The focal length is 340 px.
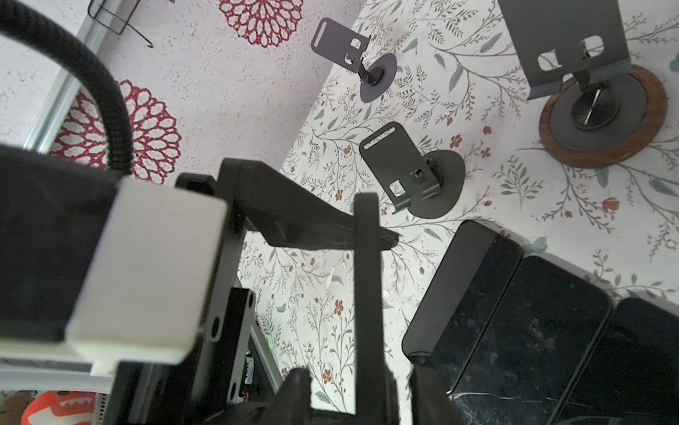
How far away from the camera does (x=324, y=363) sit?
1.479ft

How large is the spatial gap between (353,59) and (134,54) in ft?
1.270

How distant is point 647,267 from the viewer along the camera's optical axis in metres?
0.232

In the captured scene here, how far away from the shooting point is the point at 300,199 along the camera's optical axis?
5.96 inches

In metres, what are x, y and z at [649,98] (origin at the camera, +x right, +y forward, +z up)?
(0.247, 0.251, 0.084)

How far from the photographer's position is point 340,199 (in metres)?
0.535

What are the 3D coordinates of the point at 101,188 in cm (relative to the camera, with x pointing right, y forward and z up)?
(-4.5, 6.8, 0.5)

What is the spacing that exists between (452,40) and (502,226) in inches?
10.65

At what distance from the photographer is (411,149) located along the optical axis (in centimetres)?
33.8

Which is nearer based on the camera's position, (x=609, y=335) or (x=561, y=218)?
(x=609, y=335)

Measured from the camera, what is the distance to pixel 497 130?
0.358 m

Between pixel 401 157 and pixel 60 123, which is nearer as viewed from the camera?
pixel 401 157

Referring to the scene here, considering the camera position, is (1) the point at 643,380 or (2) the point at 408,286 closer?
(1) the point at 643,380

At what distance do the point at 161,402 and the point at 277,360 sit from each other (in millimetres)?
422

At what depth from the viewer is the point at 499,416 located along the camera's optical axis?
10.71 inches

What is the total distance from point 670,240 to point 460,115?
235 millimetres

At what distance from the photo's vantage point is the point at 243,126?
0.739 meters

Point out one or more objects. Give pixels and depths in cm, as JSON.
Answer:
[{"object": "phone", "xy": [373, 298], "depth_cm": 9.7}, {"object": "stands", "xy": [563, 10], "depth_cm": 22.2}]
